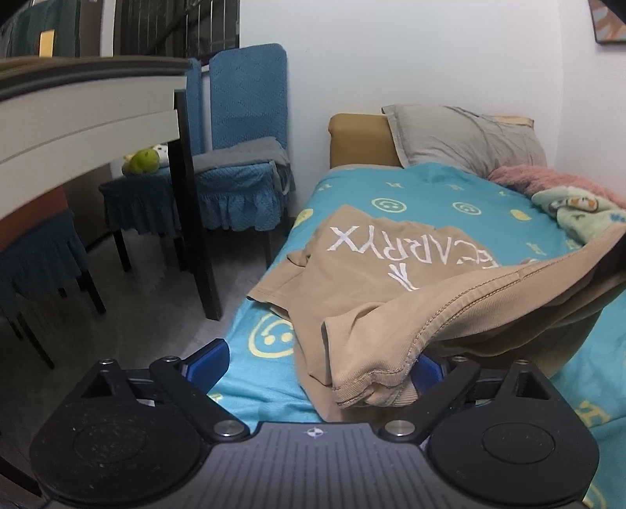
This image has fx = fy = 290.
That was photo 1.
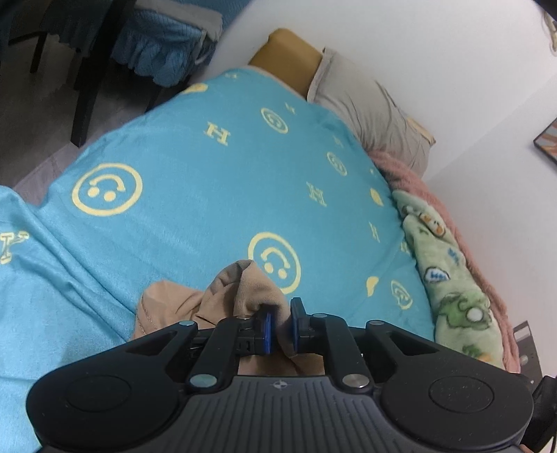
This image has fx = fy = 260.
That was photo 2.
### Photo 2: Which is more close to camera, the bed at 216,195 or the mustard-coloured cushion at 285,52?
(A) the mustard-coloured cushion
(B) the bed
(B) the bed

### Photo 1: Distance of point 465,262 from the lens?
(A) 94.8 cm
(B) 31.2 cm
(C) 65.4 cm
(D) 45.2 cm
(B) 31.2 cm

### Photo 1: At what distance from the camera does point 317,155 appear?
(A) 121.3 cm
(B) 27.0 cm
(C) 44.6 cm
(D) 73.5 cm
(A) 121.3 cm

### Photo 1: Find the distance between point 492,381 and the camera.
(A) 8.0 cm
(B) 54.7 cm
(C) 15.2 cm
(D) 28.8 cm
(A) 8.0 cm

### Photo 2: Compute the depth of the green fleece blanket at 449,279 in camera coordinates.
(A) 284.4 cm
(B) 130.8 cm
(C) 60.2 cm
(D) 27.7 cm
(C) 60.2 cm

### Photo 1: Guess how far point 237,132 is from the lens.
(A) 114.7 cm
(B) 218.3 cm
(A) 114.7 cm

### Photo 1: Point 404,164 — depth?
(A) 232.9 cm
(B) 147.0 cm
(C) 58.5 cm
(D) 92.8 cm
(D) 92.8 cm

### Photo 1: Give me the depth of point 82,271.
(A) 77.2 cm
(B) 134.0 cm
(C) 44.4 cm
(A) 77.2 cm

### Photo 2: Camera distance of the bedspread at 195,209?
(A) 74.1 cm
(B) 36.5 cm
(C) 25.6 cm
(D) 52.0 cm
(C) 25.6 cm

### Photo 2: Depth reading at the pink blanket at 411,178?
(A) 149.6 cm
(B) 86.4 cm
(B) 86.4 cm

